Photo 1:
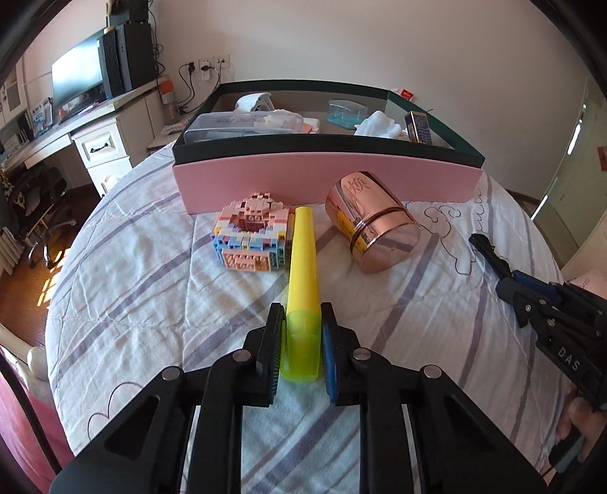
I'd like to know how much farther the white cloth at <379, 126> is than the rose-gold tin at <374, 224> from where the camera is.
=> approx. 4.3 cm
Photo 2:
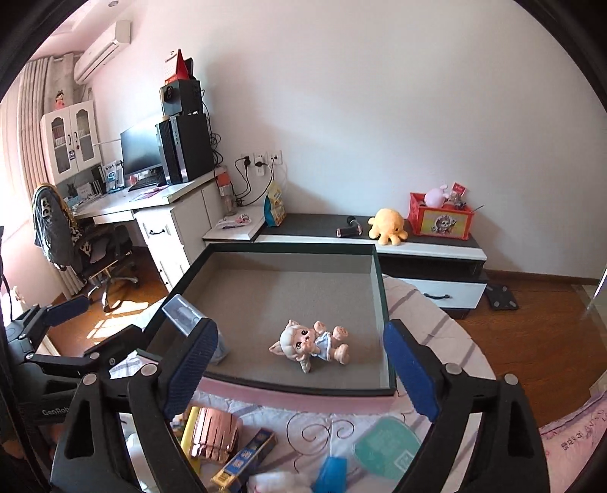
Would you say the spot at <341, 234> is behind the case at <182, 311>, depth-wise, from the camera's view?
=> yes
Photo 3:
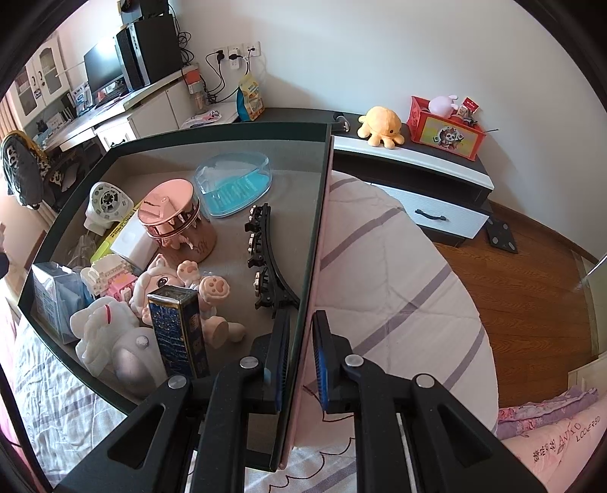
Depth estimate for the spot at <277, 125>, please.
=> approx. 18.6 cm
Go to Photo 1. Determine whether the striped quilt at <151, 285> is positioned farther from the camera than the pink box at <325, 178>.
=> no
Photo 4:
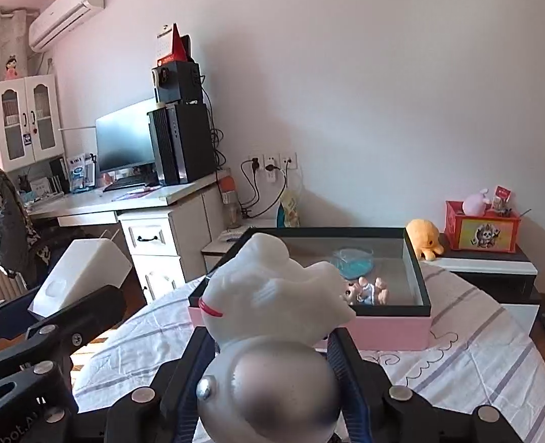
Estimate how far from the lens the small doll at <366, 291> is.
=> approx. 35.5 cm
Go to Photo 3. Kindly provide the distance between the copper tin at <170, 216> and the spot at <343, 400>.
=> approx. 13.5 cm
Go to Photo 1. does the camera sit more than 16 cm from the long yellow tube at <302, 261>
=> no
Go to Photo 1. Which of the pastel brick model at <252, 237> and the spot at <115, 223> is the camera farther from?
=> the spot at <115, 223>
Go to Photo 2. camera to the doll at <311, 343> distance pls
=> approx. 22.5 cm
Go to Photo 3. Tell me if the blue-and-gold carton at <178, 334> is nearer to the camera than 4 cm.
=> no
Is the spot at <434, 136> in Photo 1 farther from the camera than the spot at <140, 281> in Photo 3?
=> yes
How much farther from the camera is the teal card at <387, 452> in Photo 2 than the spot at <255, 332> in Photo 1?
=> 3.4 cm
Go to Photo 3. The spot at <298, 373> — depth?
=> approx. 8.7 cm
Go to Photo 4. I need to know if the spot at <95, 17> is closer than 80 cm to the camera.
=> no
